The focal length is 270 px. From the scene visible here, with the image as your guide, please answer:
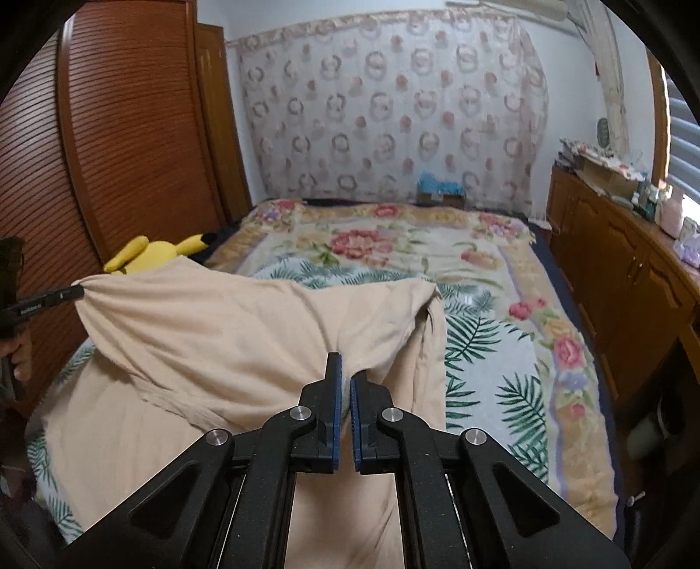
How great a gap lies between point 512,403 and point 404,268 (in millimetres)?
697

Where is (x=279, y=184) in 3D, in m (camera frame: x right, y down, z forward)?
(-0.529, -0.889, 2.119)

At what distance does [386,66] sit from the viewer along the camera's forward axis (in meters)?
1.346

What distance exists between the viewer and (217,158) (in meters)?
1.152

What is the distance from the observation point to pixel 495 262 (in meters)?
0.863

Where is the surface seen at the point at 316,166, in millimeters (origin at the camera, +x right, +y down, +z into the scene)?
(-202, -966, 1943)

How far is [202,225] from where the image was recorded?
3.841 feet

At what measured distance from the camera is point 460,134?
149.5 cm

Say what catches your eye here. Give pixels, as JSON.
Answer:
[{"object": "wooden louvred door", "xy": [109, 144]}, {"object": "wooden cabinet", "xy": [621, 271]}]

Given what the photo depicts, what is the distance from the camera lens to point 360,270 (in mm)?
877

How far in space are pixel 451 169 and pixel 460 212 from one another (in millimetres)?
687

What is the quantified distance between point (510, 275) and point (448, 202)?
94.3 centimetres

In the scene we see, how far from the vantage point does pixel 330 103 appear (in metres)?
1.616

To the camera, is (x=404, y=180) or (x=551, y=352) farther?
(x=404, y=180)

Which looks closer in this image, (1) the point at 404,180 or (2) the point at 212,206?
(2) the point at 212,206

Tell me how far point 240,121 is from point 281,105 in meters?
0.392

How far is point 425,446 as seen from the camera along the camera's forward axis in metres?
0.062

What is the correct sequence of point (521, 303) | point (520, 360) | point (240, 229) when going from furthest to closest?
point (240, 229), point (521, 303), point (520, 360)
